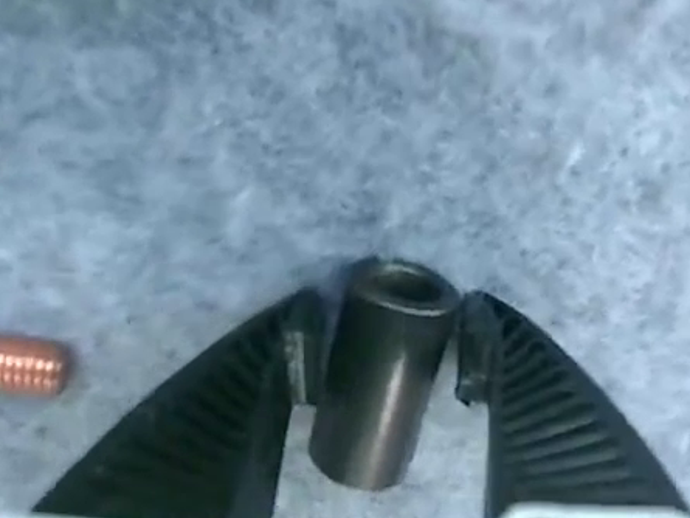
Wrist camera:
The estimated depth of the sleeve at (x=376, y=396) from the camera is 0.113 m.
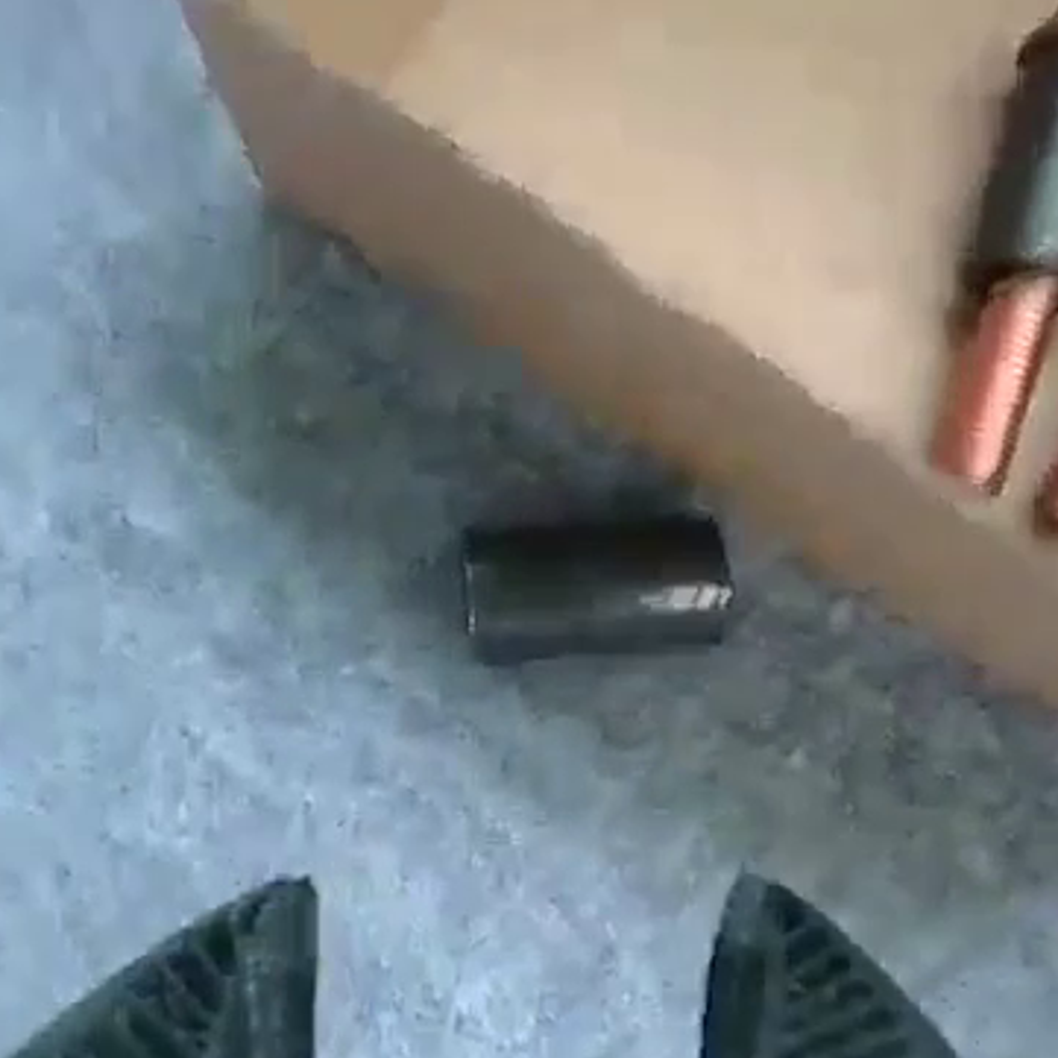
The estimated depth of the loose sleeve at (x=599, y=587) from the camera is 0.183 m.
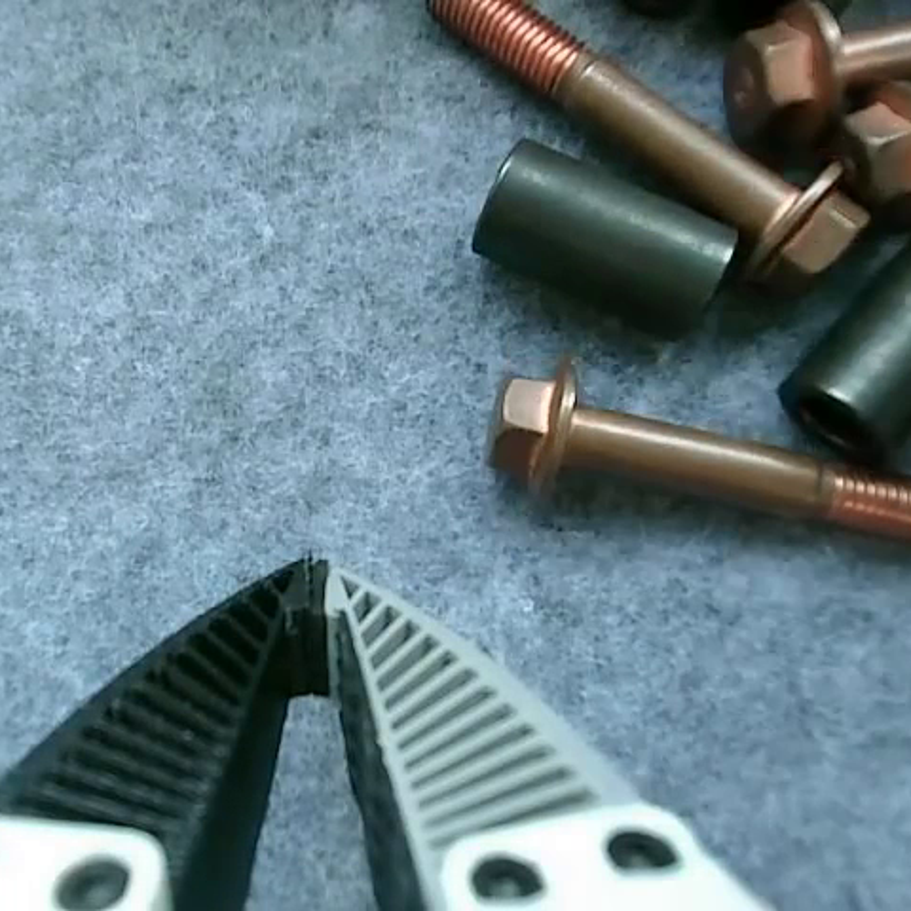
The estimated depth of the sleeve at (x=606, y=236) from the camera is 0.157 m.
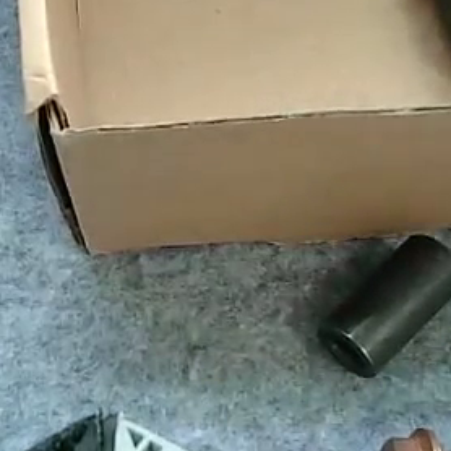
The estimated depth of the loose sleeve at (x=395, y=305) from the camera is 0.168 m.
